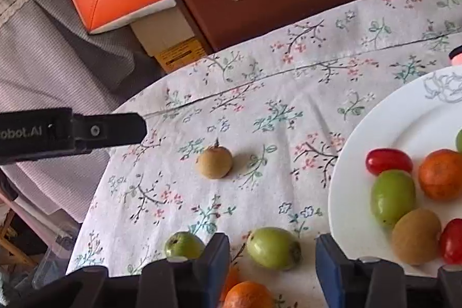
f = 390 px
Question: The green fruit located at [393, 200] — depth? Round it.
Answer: 21 centimetres.

